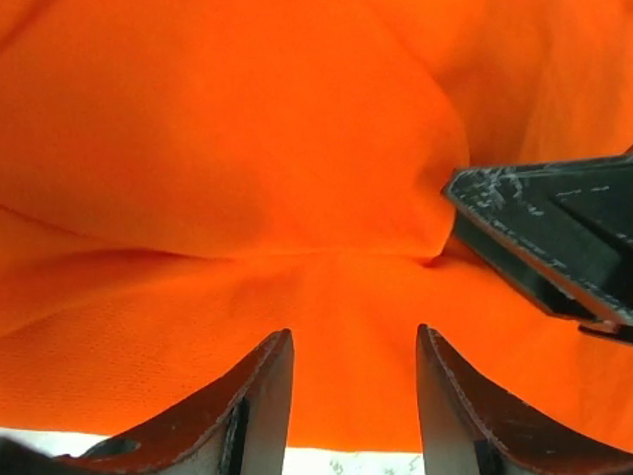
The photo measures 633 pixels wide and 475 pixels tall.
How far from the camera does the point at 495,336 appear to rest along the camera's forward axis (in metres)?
0.284

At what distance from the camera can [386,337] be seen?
232 millimetres

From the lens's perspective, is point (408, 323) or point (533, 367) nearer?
point (408, 323)

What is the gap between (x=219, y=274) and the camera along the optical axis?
182 mm

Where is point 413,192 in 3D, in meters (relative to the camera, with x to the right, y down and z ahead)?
(0.040, -0.018, 0.224)

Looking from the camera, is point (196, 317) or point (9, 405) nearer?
point (9, 405)

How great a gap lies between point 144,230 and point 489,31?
189 millimetres

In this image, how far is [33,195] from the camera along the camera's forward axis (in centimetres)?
15.1

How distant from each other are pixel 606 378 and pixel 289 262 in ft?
0.975

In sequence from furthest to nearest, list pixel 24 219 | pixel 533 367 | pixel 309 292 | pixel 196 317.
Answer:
pixel 533 367, pixel 309 292, pixel 196 317, pixel 24 219

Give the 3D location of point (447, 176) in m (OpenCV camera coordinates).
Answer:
(0.056, -0.025, 0.233)

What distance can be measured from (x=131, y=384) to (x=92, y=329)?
0.022 m

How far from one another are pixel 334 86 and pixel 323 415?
0.416 feet

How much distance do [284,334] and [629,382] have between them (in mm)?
371

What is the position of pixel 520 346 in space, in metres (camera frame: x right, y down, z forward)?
(0.115, 0.061, 0.300)

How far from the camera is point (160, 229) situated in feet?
0.546

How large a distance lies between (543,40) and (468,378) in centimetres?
24.0

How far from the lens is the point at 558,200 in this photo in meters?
0.193

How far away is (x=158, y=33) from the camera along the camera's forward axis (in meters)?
0.166

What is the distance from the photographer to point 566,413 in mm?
346

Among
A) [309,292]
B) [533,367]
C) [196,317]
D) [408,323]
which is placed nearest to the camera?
[196,317]

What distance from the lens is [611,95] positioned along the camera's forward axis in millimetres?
333

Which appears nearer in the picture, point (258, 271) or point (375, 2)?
point (258, 271)
